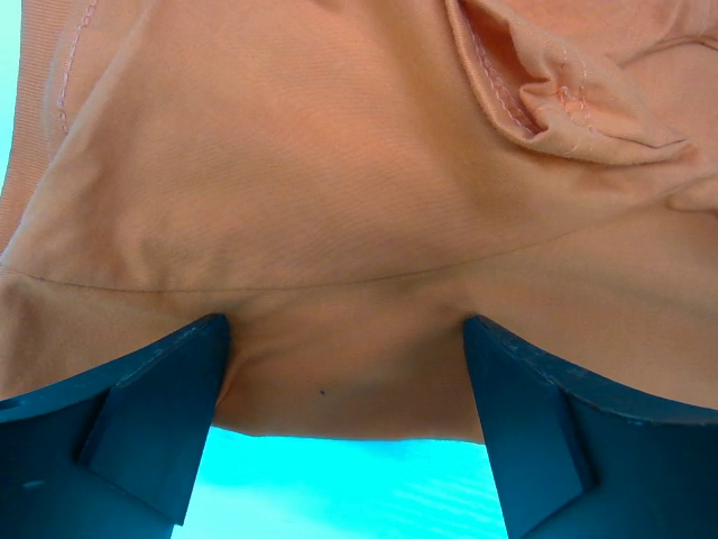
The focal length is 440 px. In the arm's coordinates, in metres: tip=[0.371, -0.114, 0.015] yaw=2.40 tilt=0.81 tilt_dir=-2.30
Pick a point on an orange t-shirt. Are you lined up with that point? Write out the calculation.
Orange t-shirt: at (337, 168)
Spot straight below the gripper: (344, 323)
Gap right in the image ≈ -0.001 m
Gap up in the image ≈ 0.050 m
Image right, in the arm's axes = (cos(yaw), sin(yaw)) = (cos(2.40), sin(2.40)) = (-0.737, 0.675)
Image up, in the arm's axes = (-sin(yaw), cos(yaw)) = (-0.675, -0.737)
Move = gap right × image right + gap up × image up = -0.001 × (-0.737, 0.675) + 0.050 × (-0.675, -0.737) = (-0.033, -0.038) m
Goal = tip + move = (0.371, -0.114) + (-0.033, -0.038) = (0.338, -0.152) m
Distance to move = √((-0.033)² + (-0.038)²) = 0.050 m
Lined up (within 0.02 m)? 0.050 ≥ 0.02, so no
